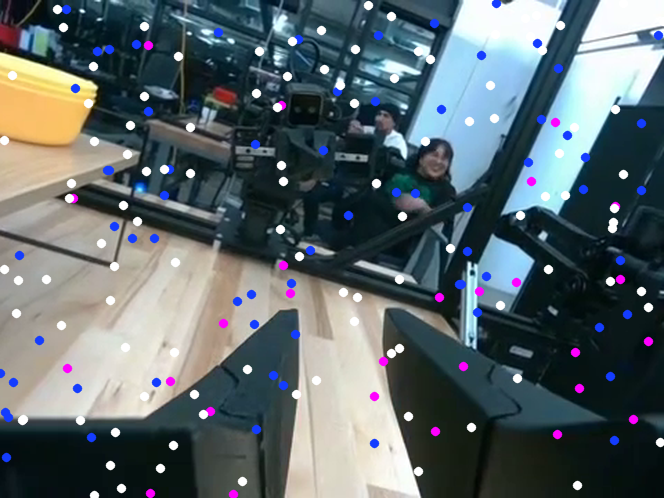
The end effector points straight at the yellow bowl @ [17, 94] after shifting 10 inches left and 2 inches up.
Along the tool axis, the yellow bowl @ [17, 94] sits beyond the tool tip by 11 inches.
